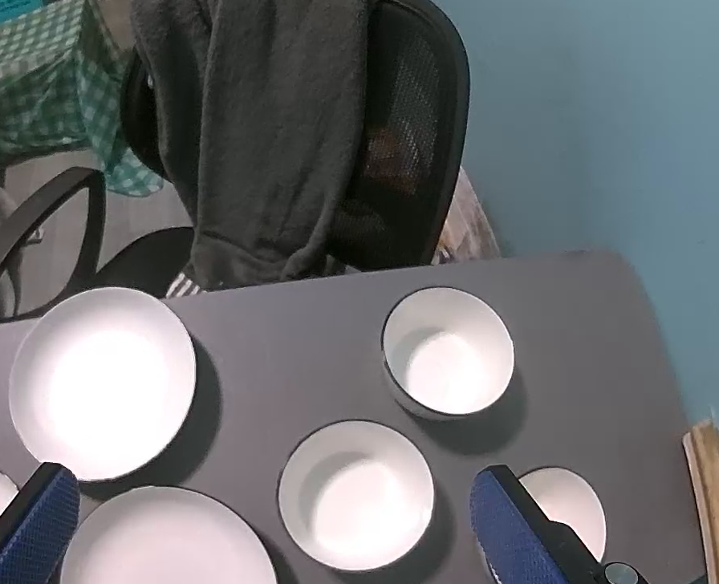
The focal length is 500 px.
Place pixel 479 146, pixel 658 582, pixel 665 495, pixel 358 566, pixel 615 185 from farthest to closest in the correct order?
1. pixel 479 146
2. pixel 615 185
3. pixel 665 495
4. pixel 658 582
5. pixel 358 566

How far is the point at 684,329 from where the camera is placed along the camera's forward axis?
1.451 feet

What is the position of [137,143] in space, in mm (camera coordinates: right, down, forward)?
(-278, -197, 576)

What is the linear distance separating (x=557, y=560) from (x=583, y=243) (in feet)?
1.985

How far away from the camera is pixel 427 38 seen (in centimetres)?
41.4

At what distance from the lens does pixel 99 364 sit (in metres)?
0.376

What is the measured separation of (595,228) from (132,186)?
1207mm

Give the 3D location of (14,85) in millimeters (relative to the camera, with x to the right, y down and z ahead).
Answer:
(-957, -634, 1092)

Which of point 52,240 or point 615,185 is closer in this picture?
point 615,185

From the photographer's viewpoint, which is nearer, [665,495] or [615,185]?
[665,495]

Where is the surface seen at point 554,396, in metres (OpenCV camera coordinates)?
(0.182, 0.092, 0.427)

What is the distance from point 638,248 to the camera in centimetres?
50.4

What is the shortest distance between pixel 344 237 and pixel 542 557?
0.564 meters

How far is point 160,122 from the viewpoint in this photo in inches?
21.68

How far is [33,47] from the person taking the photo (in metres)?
1.115

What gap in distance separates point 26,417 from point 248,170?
371 millimetres

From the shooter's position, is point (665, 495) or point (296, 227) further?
point (296, 227)

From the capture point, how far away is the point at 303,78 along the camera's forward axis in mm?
470

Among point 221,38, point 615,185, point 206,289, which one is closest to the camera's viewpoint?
point 221,38

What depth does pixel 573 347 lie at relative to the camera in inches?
17.90

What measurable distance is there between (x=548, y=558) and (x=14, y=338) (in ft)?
1.555

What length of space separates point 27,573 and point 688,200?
54.6 cm

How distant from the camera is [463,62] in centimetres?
40.9
